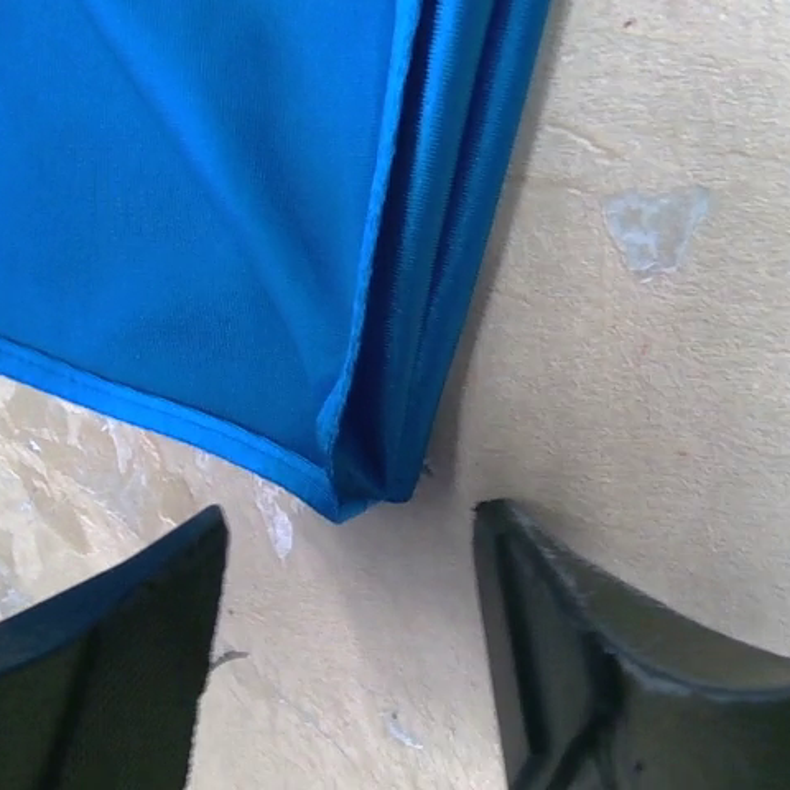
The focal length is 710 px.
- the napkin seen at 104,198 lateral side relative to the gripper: left
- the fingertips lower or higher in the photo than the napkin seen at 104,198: lower
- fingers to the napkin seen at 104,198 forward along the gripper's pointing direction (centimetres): 5
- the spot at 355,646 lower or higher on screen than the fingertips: lower
